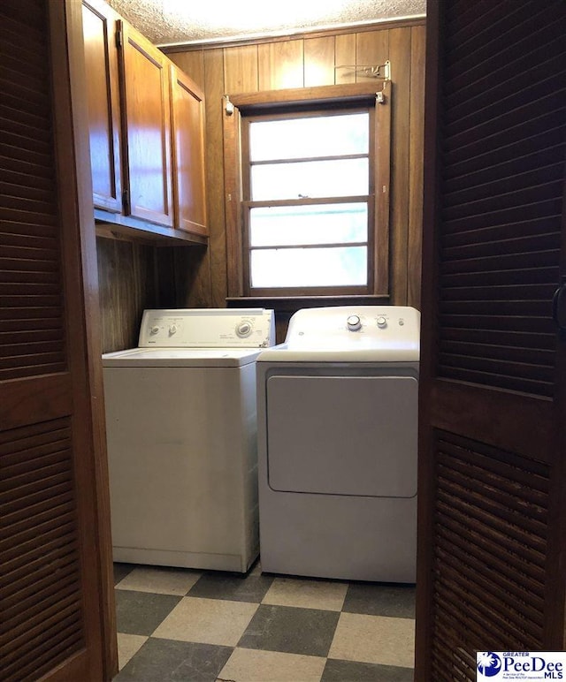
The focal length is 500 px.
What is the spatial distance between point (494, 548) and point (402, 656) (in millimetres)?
711

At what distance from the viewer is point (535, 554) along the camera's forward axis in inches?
36.9

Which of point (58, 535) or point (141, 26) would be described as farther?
point (141, 26)

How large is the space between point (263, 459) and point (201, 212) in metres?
1.31

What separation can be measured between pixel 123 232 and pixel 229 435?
1.06 metres

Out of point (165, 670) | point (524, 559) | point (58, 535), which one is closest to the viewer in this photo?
point (524, 559)

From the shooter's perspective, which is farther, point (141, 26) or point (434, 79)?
point (141, 26)

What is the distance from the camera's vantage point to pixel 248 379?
6.53ft

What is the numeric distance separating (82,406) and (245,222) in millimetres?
1612

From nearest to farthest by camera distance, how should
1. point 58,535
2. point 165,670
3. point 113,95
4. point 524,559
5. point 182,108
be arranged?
point 524,559 < point 58,535 < point 165,670 < point 113,95 < point 182,108

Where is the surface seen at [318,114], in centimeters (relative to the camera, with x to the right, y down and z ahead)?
(18, -113, 251)

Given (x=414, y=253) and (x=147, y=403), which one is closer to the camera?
(x=147, y=403)

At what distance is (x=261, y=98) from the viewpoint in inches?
97.8

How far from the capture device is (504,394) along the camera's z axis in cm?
98

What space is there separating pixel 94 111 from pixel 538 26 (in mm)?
1418

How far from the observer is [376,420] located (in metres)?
1.83

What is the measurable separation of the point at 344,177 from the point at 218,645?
82.1 inches

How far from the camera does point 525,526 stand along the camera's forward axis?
3.12 feet

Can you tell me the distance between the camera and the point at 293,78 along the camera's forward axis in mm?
2471

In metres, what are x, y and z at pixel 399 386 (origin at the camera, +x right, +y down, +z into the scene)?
(0.42, 0.16, 1.81)

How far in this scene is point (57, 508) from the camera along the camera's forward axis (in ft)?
4.03

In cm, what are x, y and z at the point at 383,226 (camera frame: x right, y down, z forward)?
(49, -55, 244)

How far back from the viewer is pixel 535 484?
0.93 m
